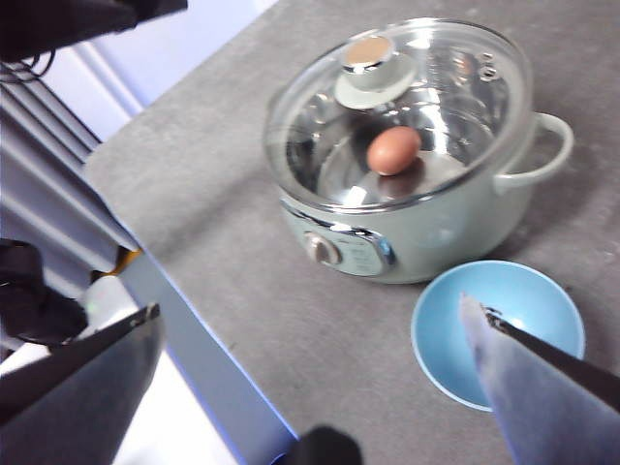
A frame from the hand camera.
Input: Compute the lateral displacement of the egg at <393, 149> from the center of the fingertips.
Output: Right: 76 mm.
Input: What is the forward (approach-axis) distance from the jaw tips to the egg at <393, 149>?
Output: 317 mm.
